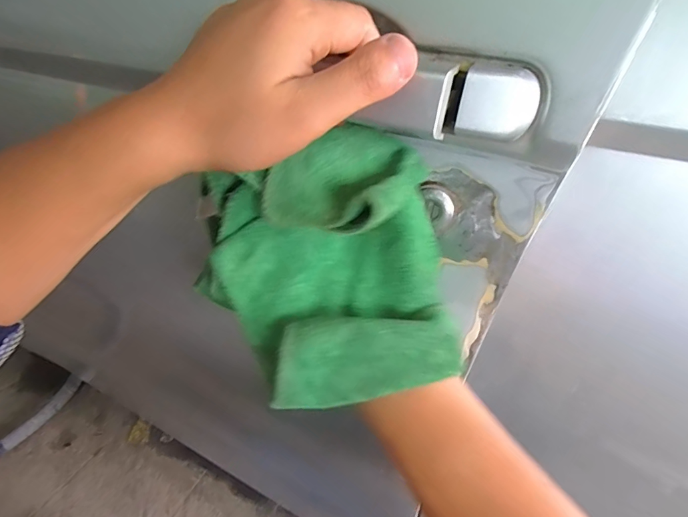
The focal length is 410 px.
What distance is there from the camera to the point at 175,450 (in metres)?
1.072

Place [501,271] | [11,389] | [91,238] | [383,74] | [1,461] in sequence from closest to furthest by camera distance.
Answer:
[383,74] → [91,238] → [501,271] → [1,461] → [11,389]

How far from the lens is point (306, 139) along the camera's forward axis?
0.186m

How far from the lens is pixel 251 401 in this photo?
3.267 ft

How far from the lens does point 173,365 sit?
89.8 centimetres

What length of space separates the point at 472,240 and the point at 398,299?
0.206ft

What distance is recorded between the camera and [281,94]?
173 mm

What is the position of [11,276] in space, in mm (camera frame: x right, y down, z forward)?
(-168, 9, 199)

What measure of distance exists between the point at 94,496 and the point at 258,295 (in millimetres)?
1063

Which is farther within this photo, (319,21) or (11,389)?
(11,389)

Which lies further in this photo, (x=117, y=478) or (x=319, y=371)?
(x=117, y=478)

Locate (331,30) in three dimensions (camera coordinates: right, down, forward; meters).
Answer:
(-0.006, -0.104, 0.186)

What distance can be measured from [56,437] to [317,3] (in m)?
1.308

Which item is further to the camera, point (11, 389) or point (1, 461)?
point (11, 389)

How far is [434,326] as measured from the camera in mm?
225

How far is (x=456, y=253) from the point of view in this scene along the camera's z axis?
0.866ft

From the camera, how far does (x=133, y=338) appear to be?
828 mm

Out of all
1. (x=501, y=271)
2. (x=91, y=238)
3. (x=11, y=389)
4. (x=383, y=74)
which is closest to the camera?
(x=383, y=74)

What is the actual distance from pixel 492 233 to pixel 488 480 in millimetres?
137

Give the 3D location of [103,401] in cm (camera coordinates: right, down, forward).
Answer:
(-71.6, 42.3, 116.9)

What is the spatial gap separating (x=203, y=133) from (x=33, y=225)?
9.2cm

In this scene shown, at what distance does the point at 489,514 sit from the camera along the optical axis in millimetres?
202

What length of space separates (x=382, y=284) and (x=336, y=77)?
118mm
